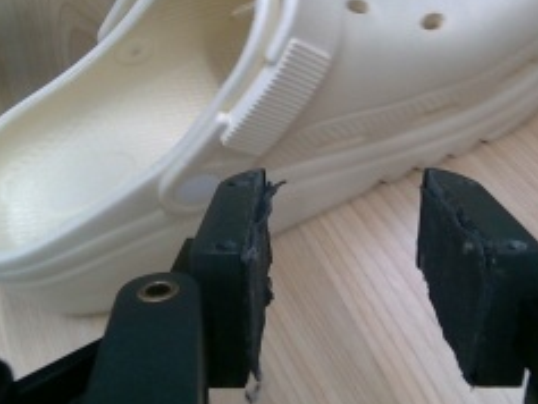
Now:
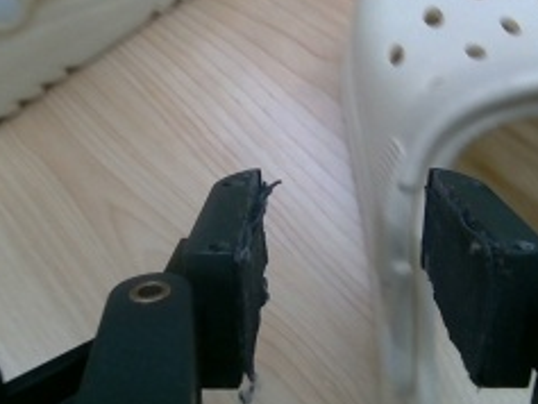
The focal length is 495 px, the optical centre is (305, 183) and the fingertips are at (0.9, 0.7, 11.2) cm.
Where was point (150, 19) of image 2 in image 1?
[371, 188]
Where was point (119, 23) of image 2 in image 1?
[331, 195]
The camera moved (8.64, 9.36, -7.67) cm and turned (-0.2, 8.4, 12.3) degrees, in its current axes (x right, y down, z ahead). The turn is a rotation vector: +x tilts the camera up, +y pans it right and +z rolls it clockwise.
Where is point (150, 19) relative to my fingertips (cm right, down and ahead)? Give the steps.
Same point in image 1: (371, 188)
Lens distortion: small
Without the rotation = (371, 188) rotated by (0.2, -8.4, -12.3) degrees = (298, 180)
Parallax in y = 180 − 19 = 161 px
Pixels from centre = 180 − 183 = -3 px
Depth = (focal length × move down − pixels from centre × move ahead) / parallax = (495 × 9.36 − (-3) × (-7.67)) / 161 = (4633.2 − 23.01) / 161 = 4610.19 / 161 = 28.6 cm
Right of the camera = (x − centre x) × depth / focal length = (150 − 305) × 28.6 / 495 = -9.0 cm
Down from the camera = (y − centre y) × depth / focal length = (19 − 183) × 28.6 / 495 = -9.5 cm
From the fingertips = (right, down, depth) − fingertips = (-9.0, -9.5, 28.6) − (0.9, 0.7, 11.2) = (-9.9, -10.2, 17.4) cm
Between the fingers? no
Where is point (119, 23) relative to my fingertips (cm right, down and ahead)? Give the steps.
Same point in image 1: (331, 195)
Lens distortion: small
Without the rotation = (331, 195) rotated by (0.2, -8.4, -12.3) degrees = (261, 195)
Parallax in y = 195 − 23 = 172 px
Pixels from centre = 195 − 183 = 12 px
Depth = (focal length × move down − pixels from centre × move ahead) / parallax = (495 × 9.36 − 12 × (-7.67)) / 172 = (4633.2 − (-92.04)) / 172 = 4725.24 / 172 = 27.5 cm
Right of the camera = (x − centre x) × depth / focal length = (119 − 305) × 27.5 / 495 = -10.3 cm
Down from the camera = (y − centre y) × depth / focal length = (23 − 183) × 27.5 / 495 = -8.9 cm
From the fingertips = (right, down, depth) − fingertips = (-10.3, -8.9, 27.5) − (0.9, 0.7, 11.2) = (-11.2, -9.6, 16.3) cm
Between the fingers? no
